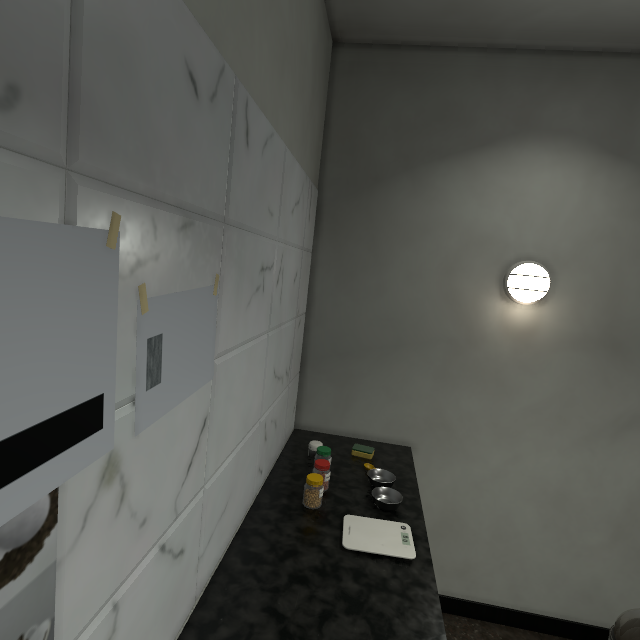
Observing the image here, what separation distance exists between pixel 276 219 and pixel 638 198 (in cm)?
161.2

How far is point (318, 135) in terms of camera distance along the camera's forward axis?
1.832m

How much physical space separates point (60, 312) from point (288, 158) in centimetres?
104.3

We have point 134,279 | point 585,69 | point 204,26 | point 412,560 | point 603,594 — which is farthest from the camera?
point 603,594

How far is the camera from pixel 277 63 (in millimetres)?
1117

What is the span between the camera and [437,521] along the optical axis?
2062 mm

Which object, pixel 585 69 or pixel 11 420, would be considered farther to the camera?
pixel 585 69

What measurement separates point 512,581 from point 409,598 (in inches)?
52.65

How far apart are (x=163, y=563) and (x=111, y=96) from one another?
30.80 inches

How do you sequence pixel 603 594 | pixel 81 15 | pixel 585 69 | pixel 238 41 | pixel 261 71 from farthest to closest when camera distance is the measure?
pixel 603 594, pixel 585 69, pixel 261 71, pixel 238 41, pixel 81 15

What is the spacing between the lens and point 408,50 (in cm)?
185.1

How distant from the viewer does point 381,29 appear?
69.14 inches

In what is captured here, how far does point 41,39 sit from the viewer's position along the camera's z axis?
382 mm

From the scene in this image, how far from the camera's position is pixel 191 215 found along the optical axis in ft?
2.372

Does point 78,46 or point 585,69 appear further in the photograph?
point 585,69

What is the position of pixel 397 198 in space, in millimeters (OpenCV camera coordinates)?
(363, -569, 1926)

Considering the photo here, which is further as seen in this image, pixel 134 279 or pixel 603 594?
pixel 603 594

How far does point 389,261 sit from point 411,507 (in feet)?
3.502

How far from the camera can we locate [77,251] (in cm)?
45.9

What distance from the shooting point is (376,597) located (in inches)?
41.83

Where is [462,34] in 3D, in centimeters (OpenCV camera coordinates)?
(59.9, -120.1, 173.0)

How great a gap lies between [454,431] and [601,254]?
1.040 metres

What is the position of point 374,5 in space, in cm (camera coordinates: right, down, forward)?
(21.3, -122.7, 160.5)
